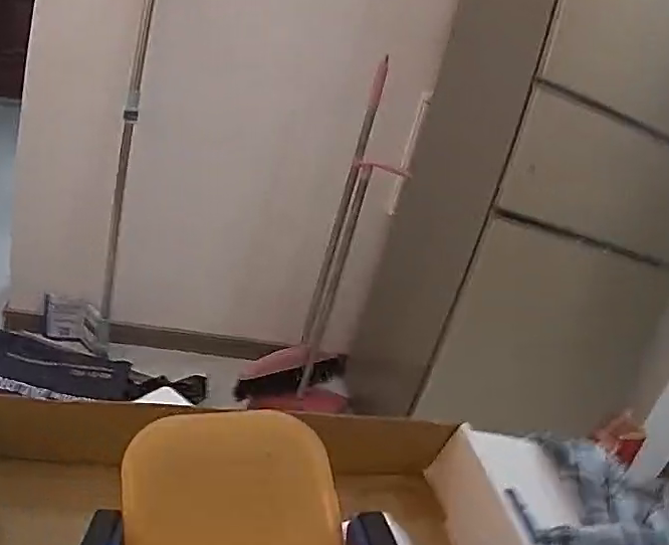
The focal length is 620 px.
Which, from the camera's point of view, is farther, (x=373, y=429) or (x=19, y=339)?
(x=19, y=339)

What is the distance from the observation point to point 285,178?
1.497 metres

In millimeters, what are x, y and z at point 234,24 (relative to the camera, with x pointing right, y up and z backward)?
(-207, 569, -1316)

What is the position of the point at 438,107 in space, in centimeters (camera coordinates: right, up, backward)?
(25.4, 39.7, -143.1)

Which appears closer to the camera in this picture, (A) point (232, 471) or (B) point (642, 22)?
(A) point (232, 471)

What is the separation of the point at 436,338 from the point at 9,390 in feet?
3.172

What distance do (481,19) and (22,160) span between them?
110.1 centimetres

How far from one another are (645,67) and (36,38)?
4.150 ft

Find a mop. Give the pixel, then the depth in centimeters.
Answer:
[131,112], 129.7 centimeters

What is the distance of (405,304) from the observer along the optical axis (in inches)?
56.65

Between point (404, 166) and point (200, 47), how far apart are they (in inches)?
22.62

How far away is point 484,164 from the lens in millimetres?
1170

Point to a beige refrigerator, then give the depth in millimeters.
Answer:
(612, 123), 1056 millimeters

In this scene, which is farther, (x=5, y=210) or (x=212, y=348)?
(x=5, y=210)

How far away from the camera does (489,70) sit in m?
1.194

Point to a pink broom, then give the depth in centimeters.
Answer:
(341, 253), 134.8 centimeters

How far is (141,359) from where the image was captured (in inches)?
60.35

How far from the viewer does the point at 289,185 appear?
59.34 inches

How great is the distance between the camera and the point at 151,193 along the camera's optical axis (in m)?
1.440

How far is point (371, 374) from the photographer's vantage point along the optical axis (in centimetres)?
156.7
